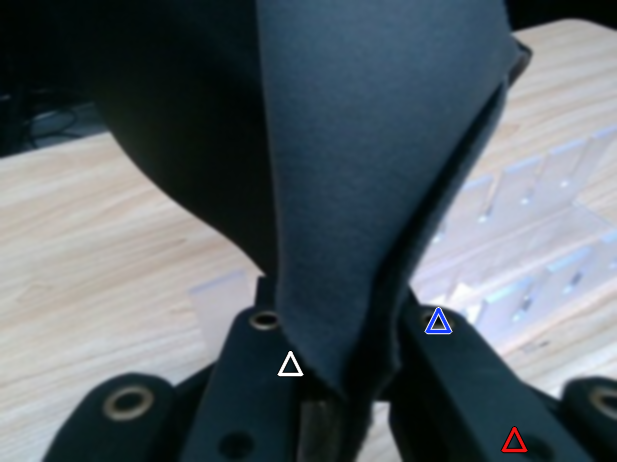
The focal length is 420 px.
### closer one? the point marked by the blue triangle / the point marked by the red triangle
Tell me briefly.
Closer: the point marked by the red triangle

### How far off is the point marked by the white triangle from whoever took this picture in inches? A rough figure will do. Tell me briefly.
3 inches from the camera.

